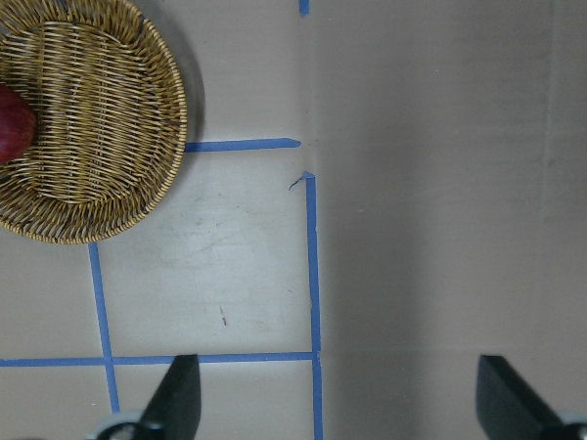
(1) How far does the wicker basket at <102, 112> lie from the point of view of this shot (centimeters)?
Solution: approximately 45.4cm
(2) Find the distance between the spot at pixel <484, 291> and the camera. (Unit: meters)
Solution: approximately 0.490m
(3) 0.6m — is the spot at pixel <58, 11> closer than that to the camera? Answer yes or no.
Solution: yes
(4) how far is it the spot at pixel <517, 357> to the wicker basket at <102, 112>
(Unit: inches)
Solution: approximately 20.2in
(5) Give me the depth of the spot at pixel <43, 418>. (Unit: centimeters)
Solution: approximately 54.9cm
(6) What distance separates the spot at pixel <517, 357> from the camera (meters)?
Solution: approximately 0.507m
